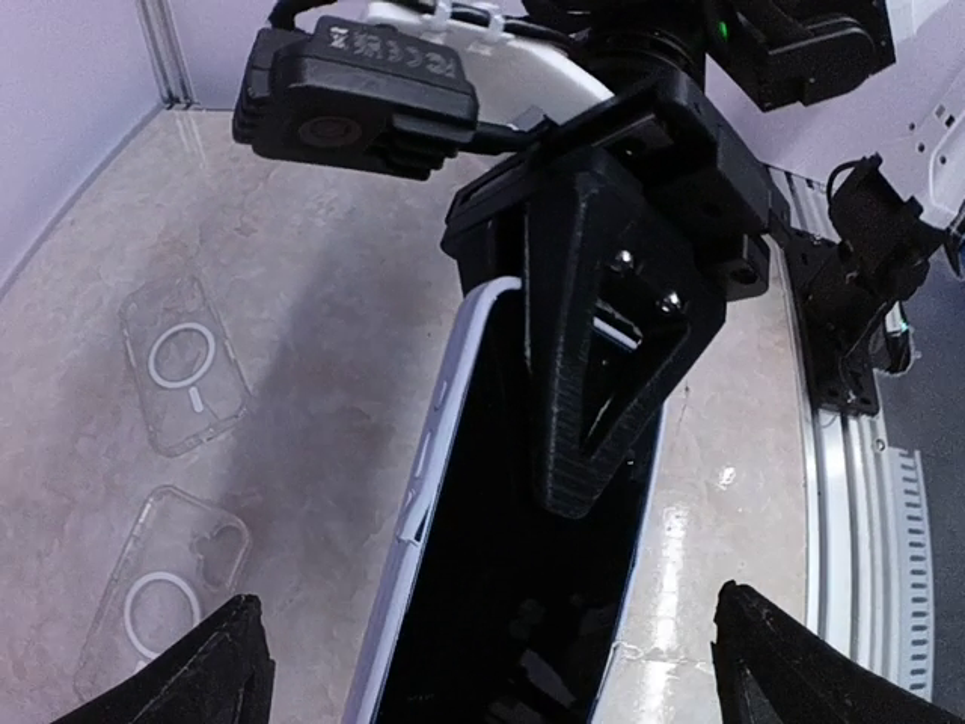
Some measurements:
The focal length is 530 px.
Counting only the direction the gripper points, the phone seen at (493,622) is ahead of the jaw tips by 0.6 inches.
